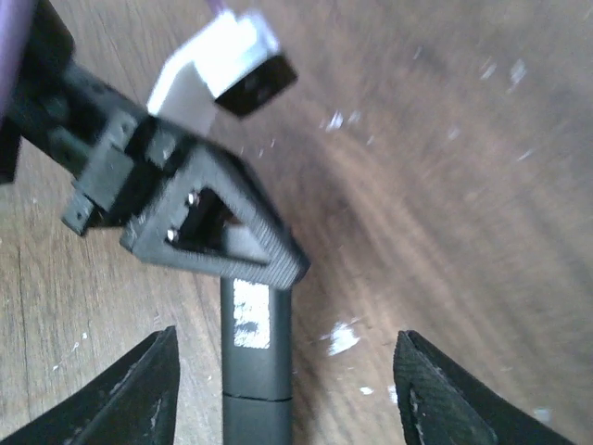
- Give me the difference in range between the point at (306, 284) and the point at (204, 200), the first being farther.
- 2.6 inches.
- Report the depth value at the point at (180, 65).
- 6.8 inches.
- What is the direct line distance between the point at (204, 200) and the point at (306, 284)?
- 3.8 inches.
